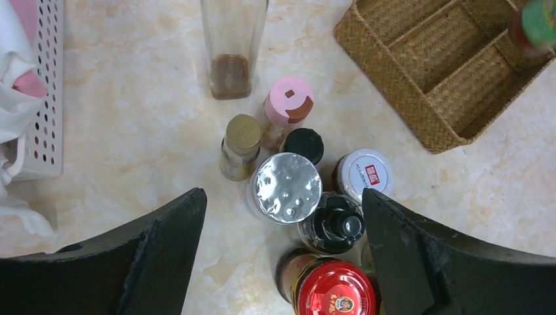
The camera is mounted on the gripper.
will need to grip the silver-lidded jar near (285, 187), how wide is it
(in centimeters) 6 centimeters
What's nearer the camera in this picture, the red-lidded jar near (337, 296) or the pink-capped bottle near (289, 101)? the red-lidded jar
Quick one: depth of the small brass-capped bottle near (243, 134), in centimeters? 23 centimeters
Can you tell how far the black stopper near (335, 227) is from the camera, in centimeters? 25 centimeters
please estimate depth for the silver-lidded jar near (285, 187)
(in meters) 0.23 meters
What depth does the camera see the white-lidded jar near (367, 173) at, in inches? 12 inches
